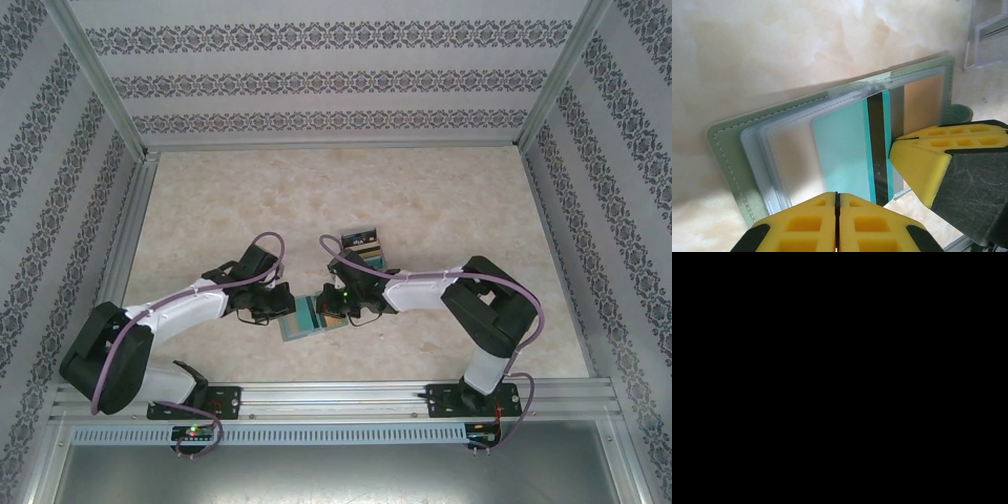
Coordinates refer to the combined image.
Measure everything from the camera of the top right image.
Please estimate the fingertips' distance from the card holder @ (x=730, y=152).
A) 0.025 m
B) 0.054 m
B
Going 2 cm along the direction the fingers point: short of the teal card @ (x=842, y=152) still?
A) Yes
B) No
A
